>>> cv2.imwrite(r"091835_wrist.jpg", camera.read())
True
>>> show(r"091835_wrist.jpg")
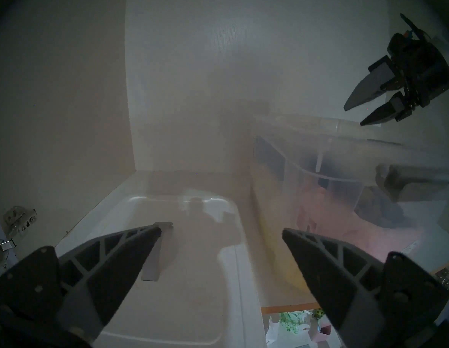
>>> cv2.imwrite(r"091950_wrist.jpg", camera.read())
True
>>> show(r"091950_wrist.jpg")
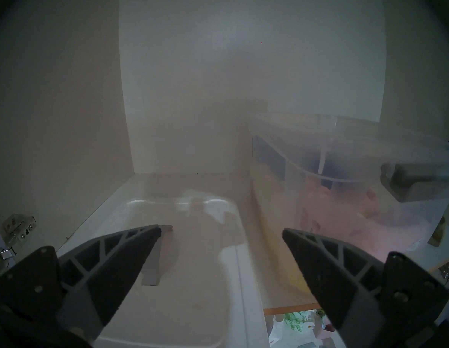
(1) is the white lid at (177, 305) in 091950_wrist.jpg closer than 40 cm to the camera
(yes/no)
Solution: yes
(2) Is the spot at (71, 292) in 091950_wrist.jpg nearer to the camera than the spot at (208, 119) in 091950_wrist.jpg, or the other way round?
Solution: The spot at (71, 292) in 091950_wrist.jpg is closer.
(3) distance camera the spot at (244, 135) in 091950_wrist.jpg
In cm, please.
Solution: Somewhere near 65.3 cm.
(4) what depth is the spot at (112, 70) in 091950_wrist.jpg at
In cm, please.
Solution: I'd estimate 49.2 cm.
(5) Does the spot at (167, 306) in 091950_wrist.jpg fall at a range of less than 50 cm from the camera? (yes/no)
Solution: yes
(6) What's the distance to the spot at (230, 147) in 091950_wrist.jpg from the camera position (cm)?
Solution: Approximately 66.4 cm.
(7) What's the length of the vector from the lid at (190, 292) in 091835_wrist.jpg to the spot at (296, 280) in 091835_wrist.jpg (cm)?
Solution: Somewhere around 14.8 cm.
